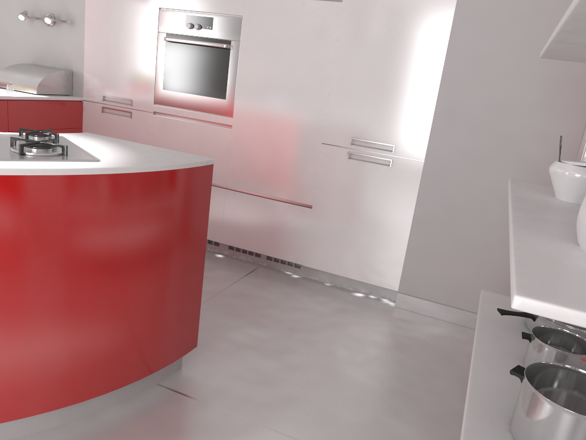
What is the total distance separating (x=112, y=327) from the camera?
167cm

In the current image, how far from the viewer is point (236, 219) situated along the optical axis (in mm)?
3299

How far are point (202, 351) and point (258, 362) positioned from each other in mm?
258

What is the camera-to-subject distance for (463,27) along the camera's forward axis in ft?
8.42

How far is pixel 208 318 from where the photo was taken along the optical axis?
2.54 m

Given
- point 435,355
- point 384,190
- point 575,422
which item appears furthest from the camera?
point 384,190

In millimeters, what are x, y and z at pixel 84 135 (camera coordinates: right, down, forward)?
(-826, -334, 2008)

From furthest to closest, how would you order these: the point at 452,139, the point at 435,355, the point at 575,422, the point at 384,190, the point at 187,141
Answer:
1. the point at 187,141
2. the point at 384,190
3. the point at 452,139
4. the point at 435,355
5. the point at 575,422

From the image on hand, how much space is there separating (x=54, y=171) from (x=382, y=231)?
1.95m

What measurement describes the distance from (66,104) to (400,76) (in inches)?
88.2

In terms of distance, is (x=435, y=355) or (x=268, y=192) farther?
(x=268, y=192)

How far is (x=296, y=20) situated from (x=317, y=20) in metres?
0.13

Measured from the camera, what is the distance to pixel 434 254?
2854 millimetres

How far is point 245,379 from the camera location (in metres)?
2.08

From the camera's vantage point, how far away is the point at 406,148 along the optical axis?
2.80 m

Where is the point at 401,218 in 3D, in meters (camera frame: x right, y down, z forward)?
(0.62, -0.01, 2.88)

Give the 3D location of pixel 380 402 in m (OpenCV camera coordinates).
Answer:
(0.35, 0.74, 2.05)

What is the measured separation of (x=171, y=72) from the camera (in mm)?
3264

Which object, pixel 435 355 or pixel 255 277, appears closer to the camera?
pixel 435 355

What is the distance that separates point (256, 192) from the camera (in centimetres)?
320

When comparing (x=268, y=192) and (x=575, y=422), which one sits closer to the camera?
(x=575, y=422)

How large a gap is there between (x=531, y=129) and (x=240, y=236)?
5.94ft

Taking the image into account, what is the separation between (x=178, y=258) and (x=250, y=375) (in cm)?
62
